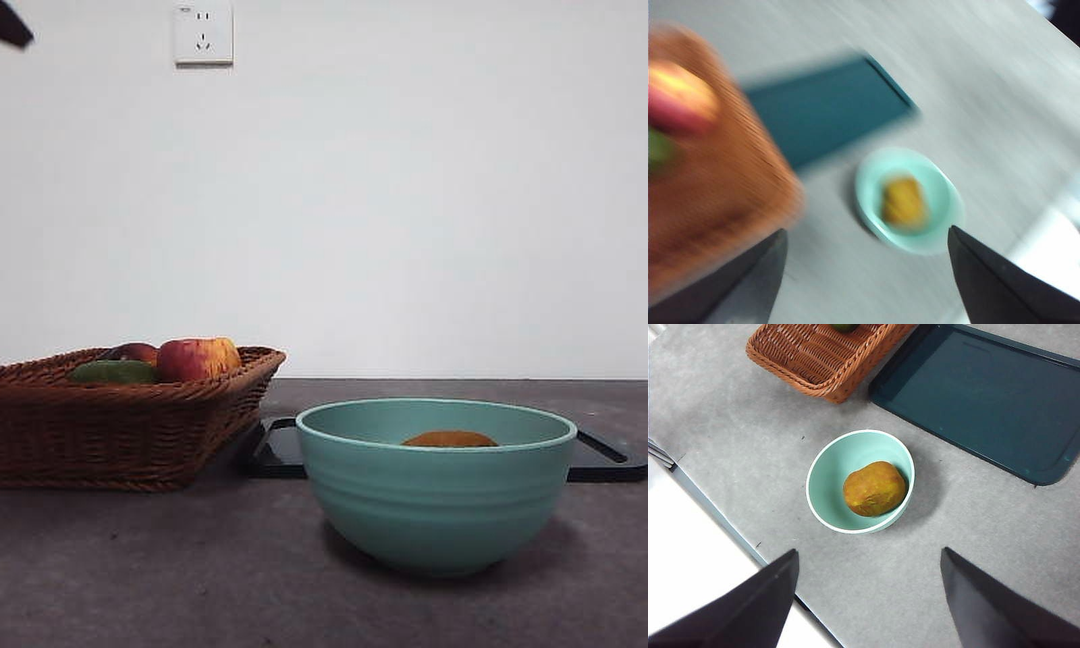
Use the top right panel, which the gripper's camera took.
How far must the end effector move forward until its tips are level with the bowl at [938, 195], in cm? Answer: 25.3 cm
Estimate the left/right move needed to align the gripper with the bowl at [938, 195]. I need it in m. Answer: 0.089 m to the right
